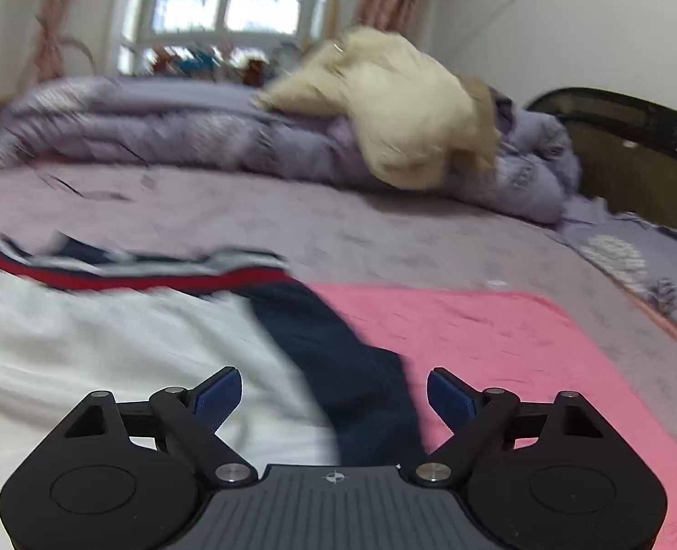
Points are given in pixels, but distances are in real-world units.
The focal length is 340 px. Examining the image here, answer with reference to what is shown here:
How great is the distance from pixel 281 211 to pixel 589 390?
458mm

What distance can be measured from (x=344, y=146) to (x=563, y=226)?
55.6cm

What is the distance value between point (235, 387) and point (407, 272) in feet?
1.00

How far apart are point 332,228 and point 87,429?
0.43 metres

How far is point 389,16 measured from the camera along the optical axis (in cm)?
161.7

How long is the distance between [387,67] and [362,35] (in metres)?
0.27

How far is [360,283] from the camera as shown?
359mm

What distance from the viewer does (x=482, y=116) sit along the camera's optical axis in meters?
0.64

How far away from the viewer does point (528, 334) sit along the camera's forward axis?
1.006ft

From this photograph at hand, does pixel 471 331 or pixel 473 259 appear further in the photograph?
pixel 473 259

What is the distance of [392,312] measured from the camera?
317mm

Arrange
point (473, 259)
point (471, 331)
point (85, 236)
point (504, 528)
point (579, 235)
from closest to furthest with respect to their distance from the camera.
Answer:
1. point (504, 528)
2. point (471, 331)
3. point (85, 236)
4. point (473, 259)
5. point (579, 235)

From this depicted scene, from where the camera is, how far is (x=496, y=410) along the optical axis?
79mm

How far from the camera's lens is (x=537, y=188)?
0.74 m

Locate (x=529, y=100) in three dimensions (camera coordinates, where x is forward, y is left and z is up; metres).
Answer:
(1.244, -0.870, 0.811)

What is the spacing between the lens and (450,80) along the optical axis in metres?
0.60

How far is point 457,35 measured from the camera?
167.4cm

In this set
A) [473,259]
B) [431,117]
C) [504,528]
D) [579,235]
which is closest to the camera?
[504,528]

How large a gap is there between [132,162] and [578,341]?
879mm

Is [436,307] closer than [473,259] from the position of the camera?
Yes

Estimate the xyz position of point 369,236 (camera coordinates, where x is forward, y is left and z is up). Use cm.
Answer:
(47.2, -4.3, 5.4)

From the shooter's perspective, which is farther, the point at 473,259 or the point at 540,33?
the point at 540,33

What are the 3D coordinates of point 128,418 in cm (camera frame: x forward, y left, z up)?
(7.3, 5.6, -3.8)
